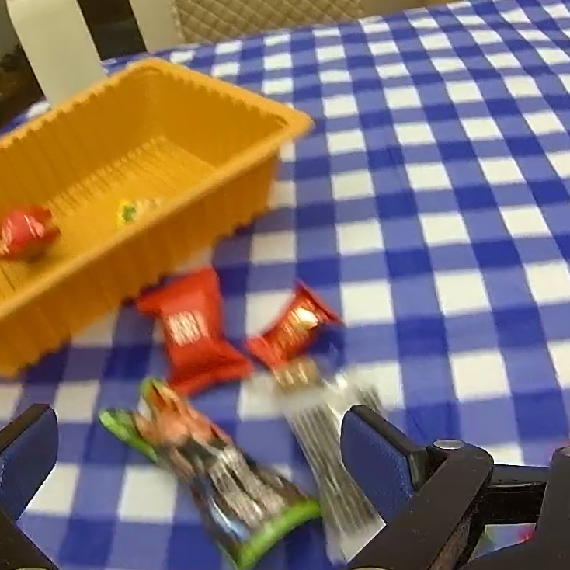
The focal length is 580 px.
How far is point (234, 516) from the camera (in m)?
0.234
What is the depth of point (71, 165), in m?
0.478
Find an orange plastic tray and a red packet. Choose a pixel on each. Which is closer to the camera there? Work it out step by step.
Orange plastic tray: at (168, 132), depth ≈ 49.1 cm
Red packet: at (185, 304), depth ≈ 31.4 cm
Compare the depths: 31.4 < 49.1
Answer: red packet
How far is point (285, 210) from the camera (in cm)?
39.2
